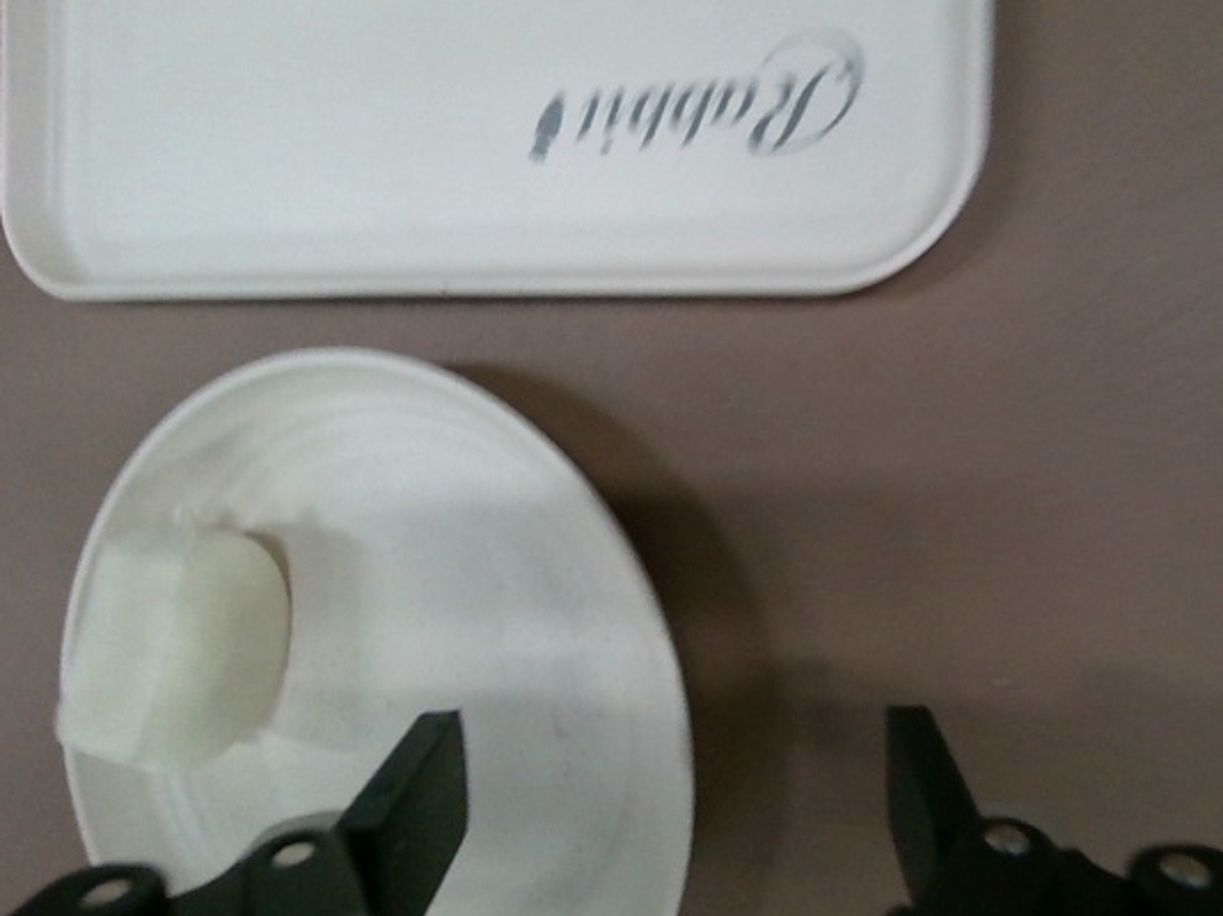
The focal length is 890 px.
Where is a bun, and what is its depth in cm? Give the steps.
Position in the image: (179, 644)
Opposite edges: (153, 767), (204, 528)
Span in the image = sqrt((204 - 153)^2 + (767 - 528)^2) = 244 px
Physical span: about 6.4 cm
Depth = focal length * physical span / span in the image = 890 * 6.4 / 244 = 23.3 cm
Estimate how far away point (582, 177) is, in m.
0.23
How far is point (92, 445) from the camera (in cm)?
29.0
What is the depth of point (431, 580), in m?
0.24
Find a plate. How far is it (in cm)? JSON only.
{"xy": [408, 527], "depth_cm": 24.4}
